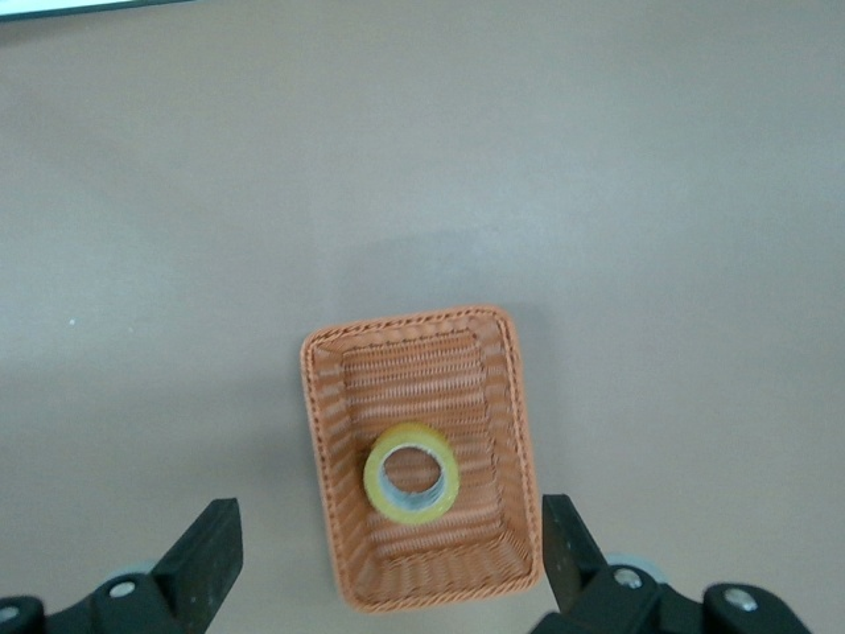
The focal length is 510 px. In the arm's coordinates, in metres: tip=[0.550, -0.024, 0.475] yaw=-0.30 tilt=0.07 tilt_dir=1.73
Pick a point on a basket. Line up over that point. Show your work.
Basket: at (510, 396)
Going straight down, the gripper lands at: (425, 346)
Error right in the image ≈ 0.097 m
Error up in the image ≈ -0.053 m
Image right, in the arm's axes = (cos(yaw), sin(yaw)) = (cos(-0.30), sin(-0.30)) = (0.955, -0.296)
Image up, in the arm's axes = (-sin(yaw), cos(yaw)) = (0.296, 0.955)
Move = error right × image right + error up × image up = 0.097 × (0.955, -0.296) + (-0.053) × (0.296, 0.955) = (0.077, -0.079) m
Target = tip + move = (0.550, -0.024) + (0.077, -0.079) = (0.627, -0.103) m
Length of the move = √(0.077² + (-0.079)²) = 0.110 m
Lined up already (within 0.02 m)? 0.110 ≥ 0.02, so no
